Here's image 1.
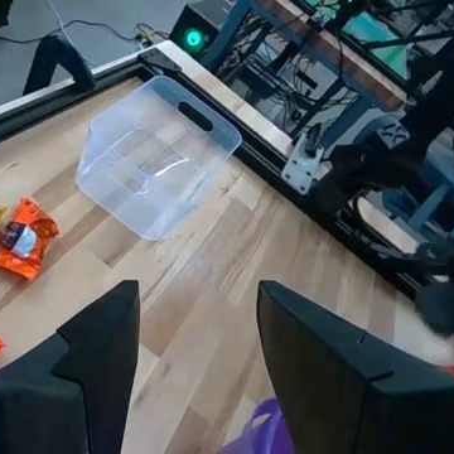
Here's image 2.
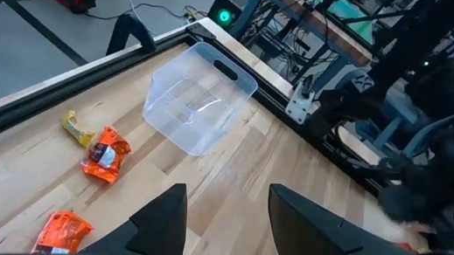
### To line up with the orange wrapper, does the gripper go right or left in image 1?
left

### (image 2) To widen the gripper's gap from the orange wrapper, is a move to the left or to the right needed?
right

